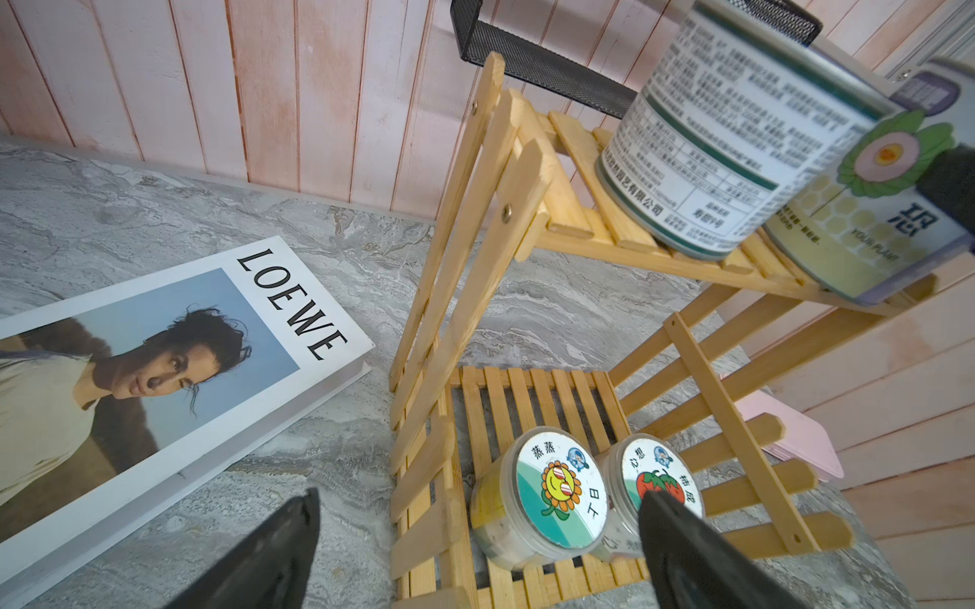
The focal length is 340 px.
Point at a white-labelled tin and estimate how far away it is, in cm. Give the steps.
Pixel: (743, 115)
Edges: (644, 87), (803, 187)
Size in pixels = √((803 - 644)² + (187 - 87)²) = 188 px
True size ≈ 6.5 cm
Distance from the camera = focal length × true size / size in pixels = 340 × 6.5 / 188 = 11.8 cm
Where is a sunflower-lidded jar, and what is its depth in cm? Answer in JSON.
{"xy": [540, 506], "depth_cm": 23.1}
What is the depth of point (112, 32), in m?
0.359
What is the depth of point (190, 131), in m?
0.435
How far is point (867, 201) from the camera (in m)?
0.154
